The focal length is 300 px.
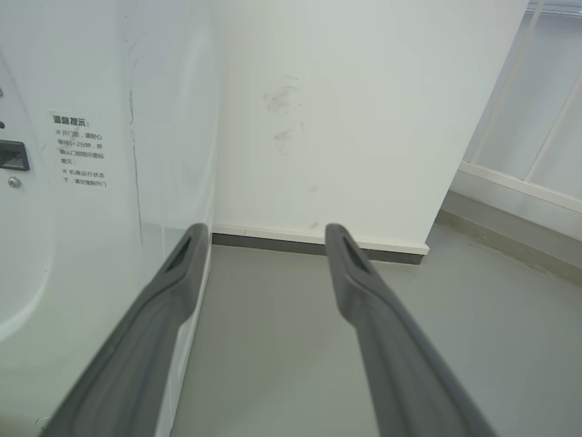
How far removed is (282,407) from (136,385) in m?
0.592

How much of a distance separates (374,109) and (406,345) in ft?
2.748

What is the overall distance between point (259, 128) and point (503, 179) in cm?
114.8

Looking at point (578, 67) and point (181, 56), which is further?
point (578, 67)

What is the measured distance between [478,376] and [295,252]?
56.2cm

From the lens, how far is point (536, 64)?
122.2 cm

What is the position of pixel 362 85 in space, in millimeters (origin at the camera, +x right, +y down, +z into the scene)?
(185, -346, 787)

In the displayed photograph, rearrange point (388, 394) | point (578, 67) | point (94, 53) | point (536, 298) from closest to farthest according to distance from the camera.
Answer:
point (388, 394) < point (94, 53) < point (536, 298) < point (578, 67)

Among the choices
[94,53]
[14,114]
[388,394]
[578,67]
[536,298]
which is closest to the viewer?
[388,394]

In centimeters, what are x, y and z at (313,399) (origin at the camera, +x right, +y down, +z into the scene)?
(4.4, 35.1, 58.0)

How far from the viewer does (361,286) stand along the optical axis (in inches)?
3.39

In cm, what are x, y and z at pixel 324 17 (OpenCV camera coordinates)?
(7.9, -48.2, 71.1)

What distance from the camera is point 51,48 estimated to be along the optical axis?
157 millimetres

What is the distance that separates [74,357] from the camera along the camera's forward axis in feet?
0.962

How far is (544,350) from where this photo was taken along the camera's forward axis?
800mm

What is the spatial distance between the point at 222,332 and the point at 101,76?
0.625 m

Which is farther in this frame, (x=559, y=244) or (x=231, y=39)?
(x=559, y=244)

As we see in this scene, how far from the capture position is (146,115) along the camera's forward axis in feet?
0.695

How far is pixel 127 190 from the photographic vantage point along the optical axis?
0.676 feet

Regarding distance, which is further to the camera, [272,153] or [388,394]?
[272,153]

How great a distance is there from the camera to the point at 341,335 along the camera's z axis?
73.1cm

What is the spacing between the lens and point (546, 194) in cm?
129.3

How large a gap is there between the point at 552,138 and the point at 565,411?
106.2 cm
